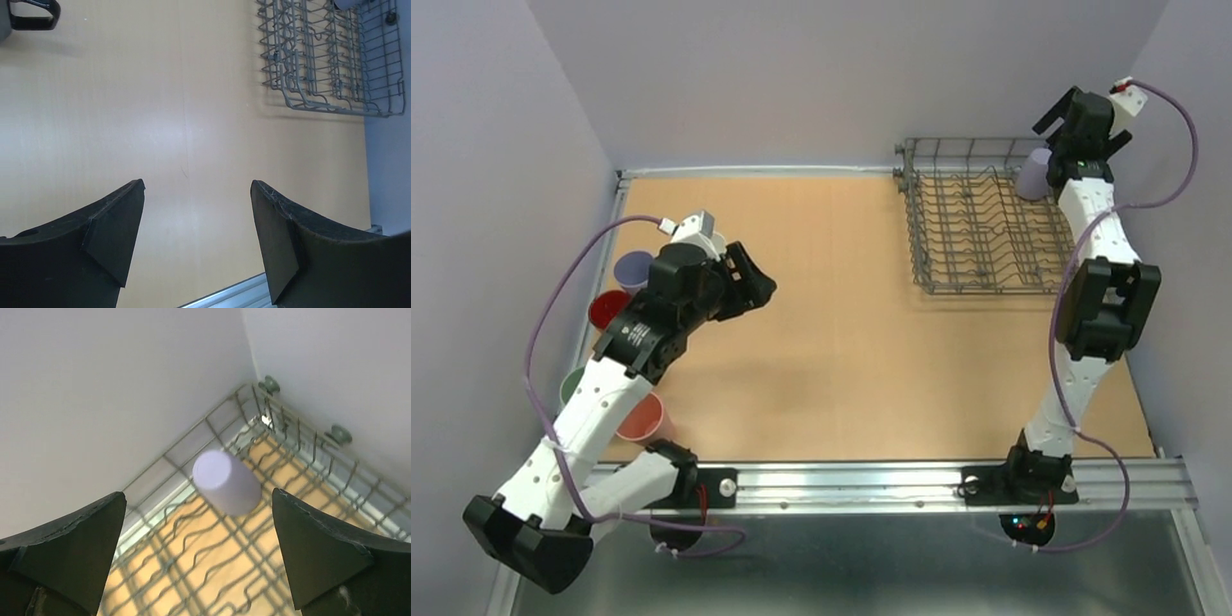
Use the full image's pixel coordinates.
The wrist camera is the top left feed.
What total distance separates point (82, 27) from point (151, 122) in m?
0.154

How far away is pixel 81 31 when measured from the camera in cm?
33.3

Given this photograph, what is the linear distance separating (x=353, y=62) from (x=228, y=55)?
44.7cm

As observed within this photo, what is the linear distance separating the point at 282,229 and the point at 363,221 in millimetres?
769

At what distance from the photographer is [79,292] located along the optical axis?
7.7cm

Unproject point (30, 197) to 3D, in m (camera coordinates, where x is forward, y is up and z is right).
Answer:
(0.296, -0.048, -0.211)

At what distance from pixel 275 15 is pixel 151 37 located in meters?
0.272

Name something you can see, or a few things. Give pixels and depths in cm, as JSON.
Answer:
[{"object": "rack", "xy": [333, 57], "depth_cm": 65.6}]

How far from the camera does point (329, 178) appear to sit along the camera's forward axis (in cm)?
62.9

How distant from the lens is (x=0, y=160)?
0.283 meters

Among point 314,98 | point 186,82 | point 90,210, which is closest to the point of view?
point 90,210

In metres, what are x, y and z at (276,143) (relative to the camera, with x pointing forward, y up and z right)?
(0.532, 0.030, 0.148)

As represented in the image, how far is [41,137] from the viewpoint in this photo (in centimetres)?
30.5

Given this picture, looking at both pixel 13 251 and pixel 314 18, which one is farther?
pixel 314 18

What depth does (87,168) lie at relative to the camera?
0.332m

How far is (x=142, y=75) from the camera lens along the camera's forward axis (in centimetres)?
37.7

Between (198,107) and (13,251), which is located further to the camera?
(198,107)

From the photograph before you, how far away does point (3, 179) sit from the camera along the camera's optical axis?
28.4 centimetres
